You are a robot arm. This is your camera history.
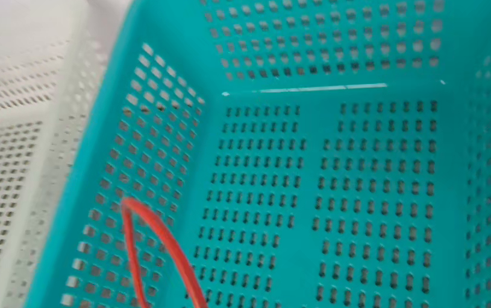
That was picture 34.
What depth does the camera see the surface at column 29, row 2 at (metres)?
0.368 metres
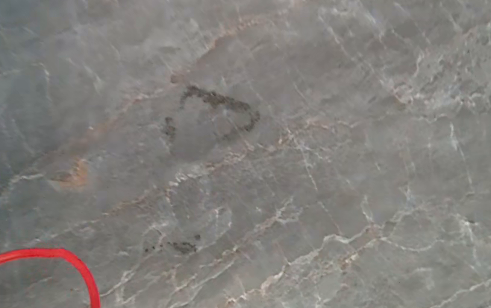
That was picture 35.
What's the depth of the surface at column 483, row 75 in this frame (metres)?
0.219 metres
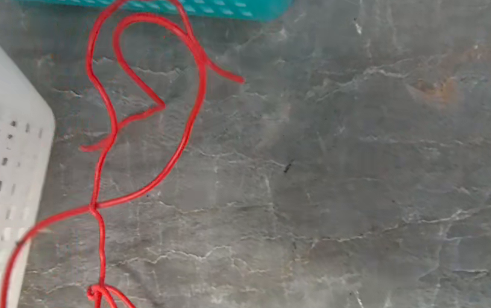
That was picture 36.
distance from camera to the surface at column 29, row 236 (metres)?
0.218 metres
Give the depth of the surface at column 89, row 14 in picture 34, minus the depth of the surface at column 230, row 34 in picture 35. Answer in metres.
0.115 metres
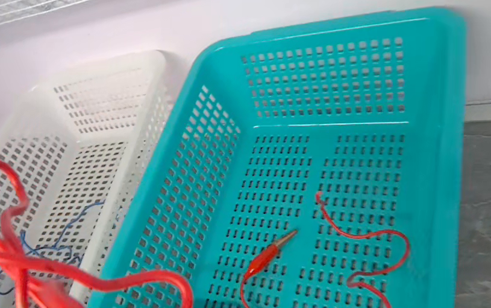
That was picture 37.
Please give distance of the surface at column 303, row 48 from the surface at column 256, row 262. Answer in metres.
0.208 metres
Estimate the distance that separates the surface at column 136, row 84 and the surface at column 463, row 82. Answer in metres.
0.382 metres
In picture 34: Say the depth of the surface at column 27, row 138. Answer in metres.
0.446 metres
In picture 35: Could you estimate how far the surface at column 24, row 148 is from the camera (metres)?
0.203 metres
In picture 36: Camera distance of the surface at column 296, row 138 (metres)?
0.211 metres
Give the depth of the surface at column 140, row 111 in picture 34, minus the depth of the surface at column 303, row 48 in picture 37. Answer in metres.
-0.133 metres
